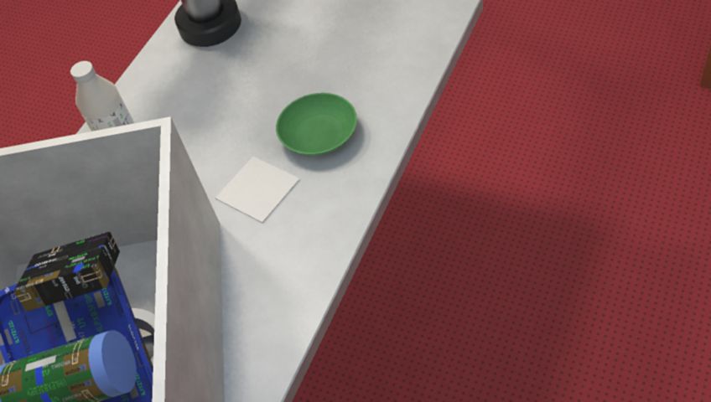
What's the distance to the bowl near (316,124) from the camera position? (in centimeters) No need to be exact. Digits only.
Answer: 125
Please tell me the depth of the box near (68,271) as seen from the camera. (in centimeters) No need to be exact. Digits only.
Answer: 88
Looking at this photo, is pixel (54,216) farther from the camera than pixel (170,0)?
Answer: no
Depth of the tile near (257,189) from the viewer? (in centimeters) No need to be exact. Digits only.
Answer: 119
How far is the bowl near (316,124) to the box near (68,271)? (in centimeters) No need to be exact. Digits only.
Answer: 48
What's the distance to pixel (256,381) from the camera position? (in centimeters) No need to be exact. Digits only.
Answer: 101
